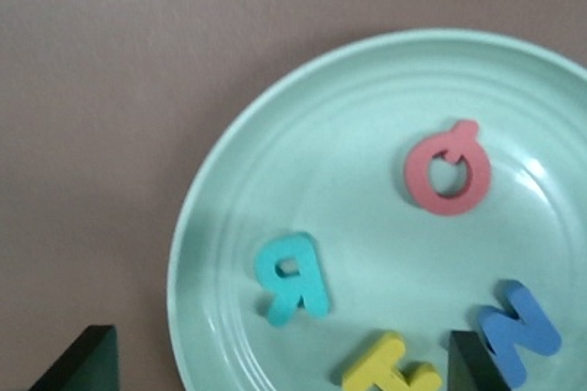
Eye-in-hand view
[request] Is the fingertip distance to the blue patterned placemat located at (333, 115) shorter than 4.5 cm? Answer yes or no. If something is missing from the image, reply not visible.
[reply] not visible
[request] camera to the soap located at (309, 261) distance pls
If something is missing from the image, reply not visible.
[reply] not visible
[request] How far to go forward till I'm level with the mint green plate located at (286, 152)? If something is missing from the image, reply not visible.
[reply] 6.2 cm.
